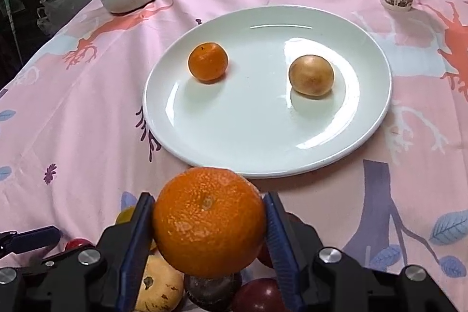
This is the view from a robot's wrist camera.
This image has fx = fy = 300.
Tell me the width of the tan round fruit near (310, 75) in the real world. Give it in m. approx. 0.046 metres
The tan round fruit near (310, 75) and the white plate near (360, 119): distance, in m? approx. 0.063 metres
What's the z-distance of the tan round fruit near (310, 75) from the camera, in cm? approx. 26.8 centimetres
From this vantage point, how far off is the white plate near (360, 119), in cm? approx. 24.2 centimetres
